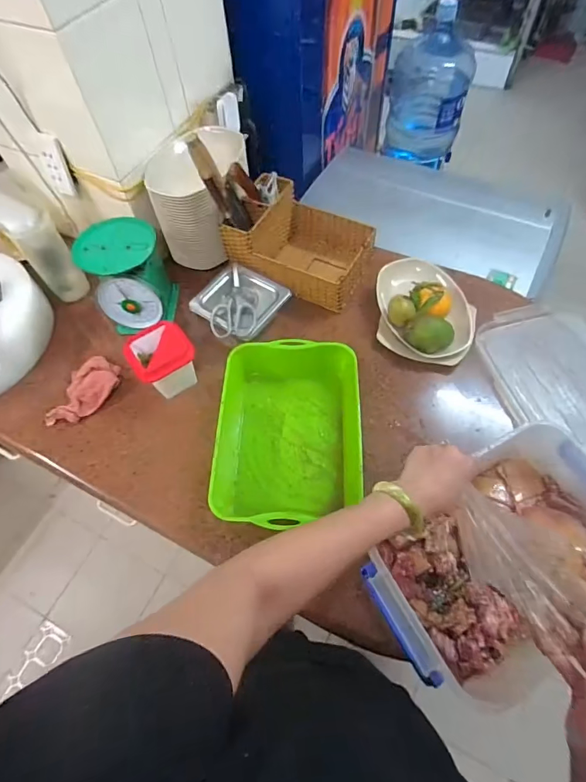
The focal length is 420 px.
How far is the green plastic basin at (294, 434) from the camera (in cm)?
77.6
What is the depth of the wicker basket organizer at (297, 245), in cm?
96.6
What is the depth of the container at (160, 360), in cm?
82.9
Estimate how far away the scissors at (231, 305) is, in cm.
90.0
